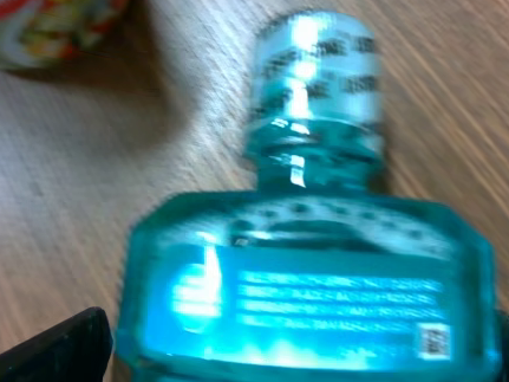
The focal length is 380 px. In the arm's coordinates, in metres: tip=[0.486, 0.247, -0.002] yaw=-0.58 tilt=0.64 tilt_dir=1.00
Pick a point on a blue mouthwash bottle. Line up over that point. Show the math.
Blue mouthwash bottle: at (311, 287)
Spot straight below the gripper: (294, 327)
Gap right in the picture ≈ 0.003 m
Gap up in the picture ≈ 0.010 m
Picture right, in the arm's axes = (cos(yaw), sin(yaw)) = (cos(-0.58), sin(-0.58)) = (0.836, -0.548)
Picture up, in the arm's axes = (-sin(yaw), cos(yaw)) = (0.548, 0.836)
Move = gap right × picture right + gap up × picture up = 0.003 × (0.836, -0.548) + 0.010 × (0.548, 0.836) = (0.008, 0.007) m
Target = tip + move = (0.486, 0.247) + (0.008, 0.007) = (0.494, 0.254) m
Distance to move = √(0.008² + 0.007²) = 0.011 m
Already lined up (within 0.02 m)? 0.011 < 0.02, so yes
